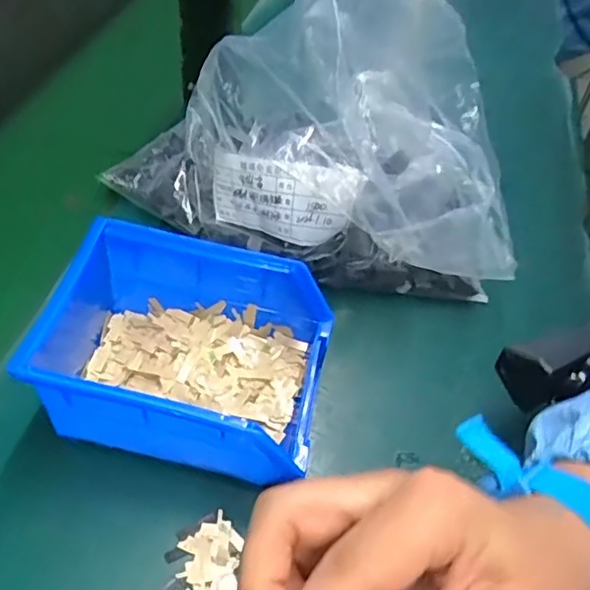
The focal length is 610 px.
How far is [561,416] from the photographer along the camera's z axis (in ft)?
0.953

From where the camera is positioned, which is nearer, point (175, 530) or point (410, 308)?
point (175, 530)

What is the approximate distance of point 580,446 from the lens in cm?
26.1

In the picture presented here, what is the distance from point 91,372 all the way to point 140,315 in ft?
0.157

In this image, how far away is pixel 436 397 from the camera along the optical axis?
14.95 inches

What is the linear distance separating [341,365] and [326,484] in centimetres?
18.3

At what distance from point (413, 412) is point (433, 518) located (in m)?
0.196

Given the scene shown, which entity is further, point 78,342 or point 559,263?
point 559,263

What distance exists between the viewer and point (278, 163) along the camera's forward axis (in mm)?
373

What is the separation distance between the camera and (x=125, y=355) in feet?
1.143

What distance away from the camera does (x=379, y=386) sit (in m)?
0.378

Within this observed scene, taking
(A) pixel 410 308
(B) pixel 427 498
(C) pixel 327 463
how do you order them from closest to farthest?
(B) pixel 427 498, (C) pixel 327 463, (A) pixel 410 308

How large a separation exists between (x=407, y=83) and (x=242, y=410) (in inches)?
10.92

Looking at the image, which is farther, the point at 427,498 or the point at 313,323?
the point at 313,323

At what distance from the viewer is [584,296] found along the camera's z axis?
445mm

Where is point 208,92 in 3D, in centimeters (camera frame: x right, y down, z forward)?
(-5.8, -13.4, 41.1)

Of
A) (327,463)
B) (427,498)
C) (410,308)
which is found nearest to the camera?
(427,498)

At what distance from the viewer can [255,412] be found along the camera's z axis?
1.075ft

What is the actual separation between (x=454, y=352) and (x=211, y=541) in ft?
0.663

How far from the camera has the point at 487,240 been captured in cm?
39.9

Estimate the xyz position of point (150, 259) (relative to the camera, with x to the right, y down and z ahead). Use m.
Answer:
(-0.081, -0.020, 0.339)

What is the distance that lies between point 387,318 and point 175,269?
153 mm

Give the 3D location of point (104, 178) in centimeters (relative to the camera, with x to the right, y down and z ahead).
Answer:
(-14.3, -8.7, 45.9)
